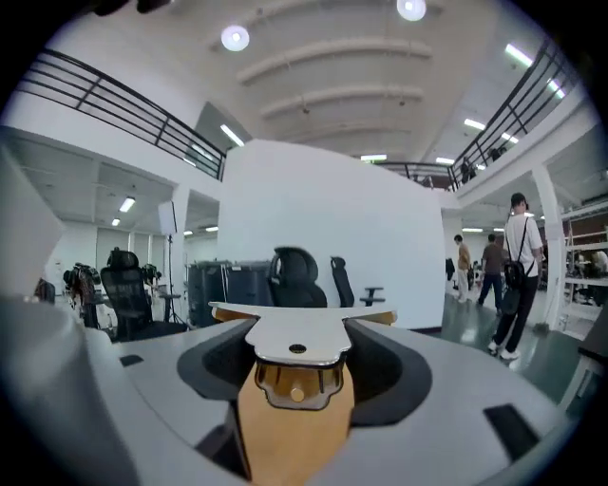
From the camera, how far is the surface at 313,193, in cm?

Roughly 229.7 cm.

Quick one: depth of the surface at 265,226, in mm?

Its depth is about 2455 mm.

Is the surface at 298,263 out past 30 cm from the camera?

Yes.

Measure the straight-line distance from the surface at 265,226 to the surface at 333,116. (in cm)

I'd say 502.6 cm.

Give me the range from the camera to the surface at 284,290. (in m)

Around 0.686 m.

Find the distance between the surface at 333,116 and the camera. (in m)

About 4.074 m from the camera.

